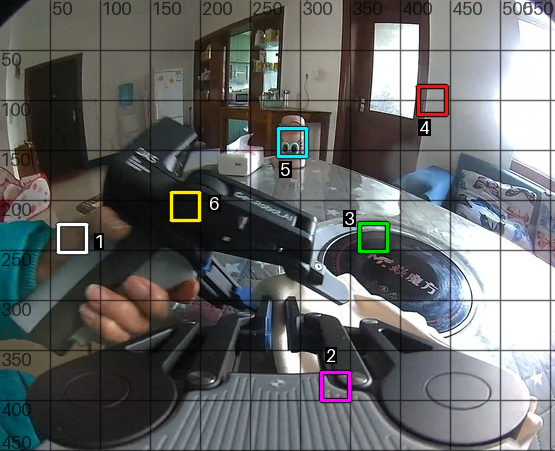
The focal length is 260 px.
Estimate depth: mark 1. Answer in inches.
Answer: 5.3
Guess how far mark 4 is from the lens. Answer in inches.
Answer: 60.3
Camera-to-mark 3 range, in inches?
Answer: 16.2
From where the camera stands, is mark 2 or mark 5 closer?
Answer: mark 2
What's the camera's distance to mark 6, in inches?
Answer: 5.5
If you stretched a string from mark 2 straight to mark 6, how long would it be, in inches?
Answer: 4.8
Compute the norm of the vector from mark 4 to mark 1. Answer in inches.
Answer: 87.8
